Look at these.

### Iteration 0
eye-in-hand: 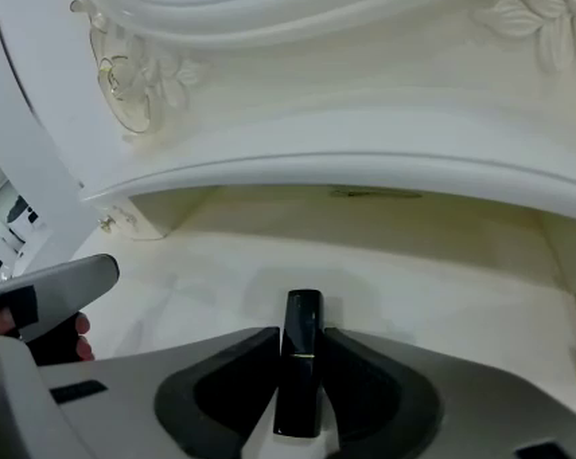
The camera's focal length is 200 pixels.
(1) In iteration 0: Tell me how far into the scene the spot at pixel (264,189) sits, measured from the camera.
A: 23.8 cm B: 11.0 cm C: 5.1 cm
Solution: A
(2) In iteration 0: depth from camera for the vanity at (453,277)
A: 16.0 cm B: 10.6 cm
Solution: B

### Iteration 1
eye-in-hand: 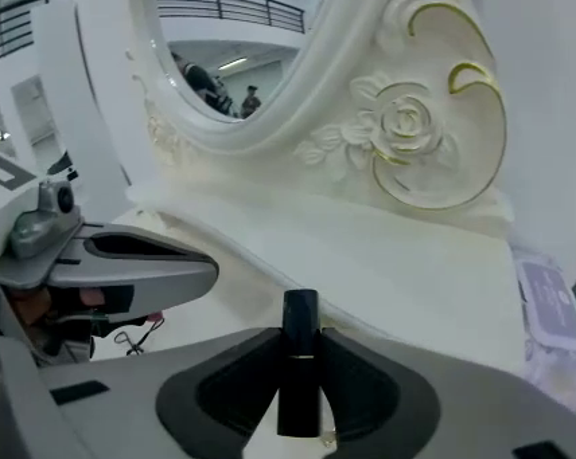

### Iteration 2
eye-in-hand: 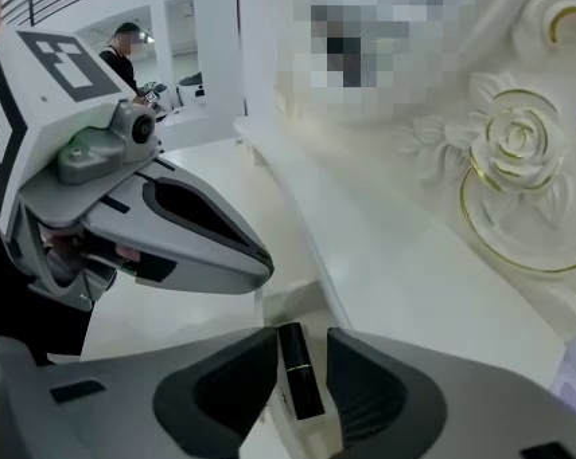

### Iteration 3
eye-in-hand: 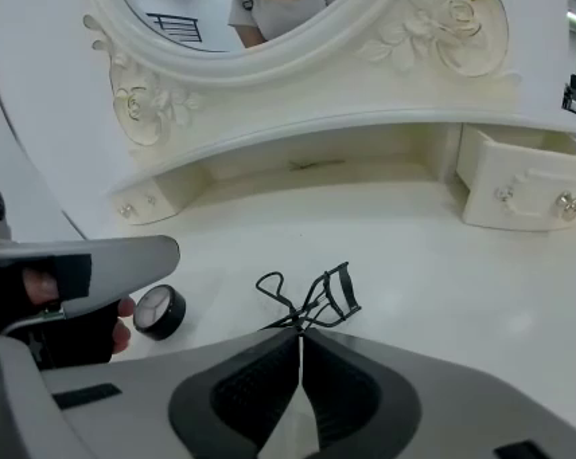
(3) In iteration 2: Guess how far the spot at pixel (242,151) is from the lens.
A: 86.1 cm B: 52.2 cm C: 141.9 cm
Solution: B
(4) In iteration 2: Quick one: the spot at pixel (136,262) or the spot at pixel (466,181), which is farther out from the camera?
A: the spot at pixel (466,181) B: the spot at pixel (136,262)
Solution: A
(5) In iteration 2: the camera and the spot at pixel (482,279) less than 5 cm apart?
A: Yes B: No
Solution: B
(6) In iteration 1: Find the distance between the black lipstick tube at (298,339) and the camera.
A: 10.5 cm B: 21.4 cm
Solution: A
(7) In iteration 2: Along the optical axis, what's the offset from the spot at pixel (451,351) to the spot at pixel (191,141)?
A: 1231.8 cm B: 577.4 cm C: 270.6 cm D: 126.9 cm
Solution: D
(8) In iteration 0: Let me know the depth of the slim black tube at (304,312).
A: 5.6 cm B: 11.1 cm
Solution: B
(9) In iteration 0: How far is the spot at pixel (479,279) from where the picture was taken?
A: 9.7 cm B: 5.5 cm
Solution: A
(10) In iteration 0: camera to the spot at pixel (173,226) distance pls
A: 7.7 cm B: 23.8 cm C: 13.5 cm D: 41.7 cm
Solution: B
